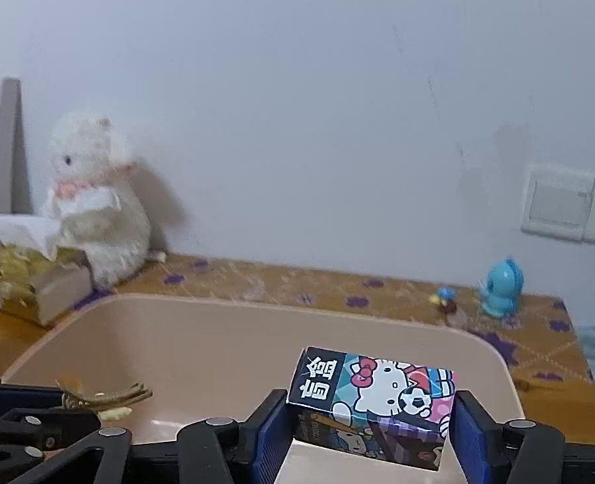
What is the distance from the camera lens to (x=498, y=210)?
0.59 m

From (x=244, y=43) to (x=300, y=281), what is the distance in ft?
1.06

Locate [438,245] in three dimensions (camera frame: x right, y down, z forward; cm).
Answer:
(18.5, 0.4, 63.3)

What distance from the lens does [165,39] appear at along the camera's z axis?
631 millimetres

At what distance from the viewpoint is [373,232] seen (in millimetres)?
650

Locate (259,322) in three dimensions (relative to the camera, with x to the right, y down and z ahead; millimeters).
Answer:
(-27, 56, 345)

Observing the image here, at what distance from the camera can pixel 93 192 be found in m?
0.61

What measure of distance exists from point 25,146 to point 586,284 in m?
0.91

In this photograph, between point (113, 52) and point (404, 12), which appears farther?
point (113, 52)

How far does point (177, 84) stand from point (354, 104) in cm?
24.7

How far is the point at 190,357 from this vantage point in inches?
14.46

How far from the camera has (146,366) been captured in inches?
14.85

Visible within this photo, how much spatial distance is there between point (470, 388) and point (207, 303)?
0.19 metres

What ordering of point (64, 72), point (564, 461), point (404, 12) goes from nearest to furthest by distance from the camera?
point (564, 461) → point (404, 12) → point (64, 72)

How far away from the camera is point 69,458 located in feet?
0.26

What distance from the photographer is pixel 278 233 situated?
688 millimetres

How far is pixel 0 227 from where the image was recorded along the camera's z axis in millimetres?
575

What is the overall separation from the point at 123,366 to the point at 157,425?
60mm

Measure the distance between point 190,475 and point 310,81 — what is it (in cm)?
58.0

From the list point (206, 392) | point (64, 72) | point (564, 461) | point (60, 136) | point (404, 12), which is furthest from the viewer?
point (64, 72)

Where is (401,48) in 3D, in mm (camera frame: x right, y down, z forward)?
(119, -237, 558)

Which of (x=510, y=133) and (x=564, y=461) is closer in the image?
(x=564, y=461)

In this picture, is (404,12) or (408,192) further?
(408,192)
